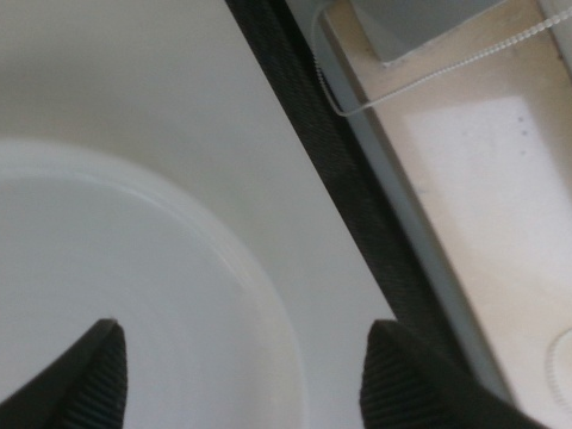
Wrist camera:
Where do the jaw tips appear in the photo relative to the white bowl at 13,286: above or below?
below

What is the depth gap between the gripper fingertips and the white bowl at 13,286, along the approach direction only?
7.1 centimeters

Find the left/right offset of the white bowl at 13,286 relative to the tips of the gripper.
7.9 centimeters to the left

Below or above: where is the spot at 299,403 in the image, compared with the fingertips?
below

